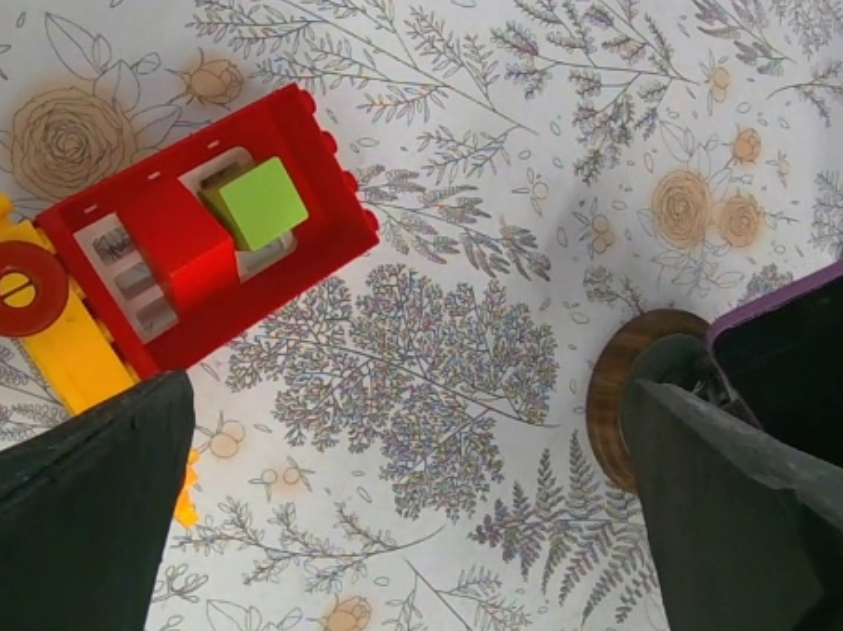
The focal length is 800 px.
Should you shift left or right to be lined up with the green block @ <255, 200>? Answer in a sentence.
For alignment with the green block @ <255, 200>, the direction of travel is left.
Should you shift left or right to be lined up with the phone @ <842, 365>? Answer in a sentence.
For alignment with the phone @ <842, 365>, the direction of travel is right.
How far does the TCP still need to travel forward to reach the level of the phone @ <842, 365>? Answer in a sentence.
Counting only the direction the gripper points, the phone @ <842, 365> is ahead of the jaw tips by 8.2cm.
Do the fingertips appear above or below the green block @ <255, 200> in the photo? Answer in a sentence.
The fingertips appear below the green block @ <255, 200> in the photo.
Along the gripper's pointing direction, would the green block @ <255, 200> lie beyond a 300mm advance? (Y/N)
N.
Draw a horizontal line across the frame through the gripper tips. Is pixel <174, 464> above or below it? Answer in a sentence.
In the frame, pixel <174, 464> is below the gripper tips.
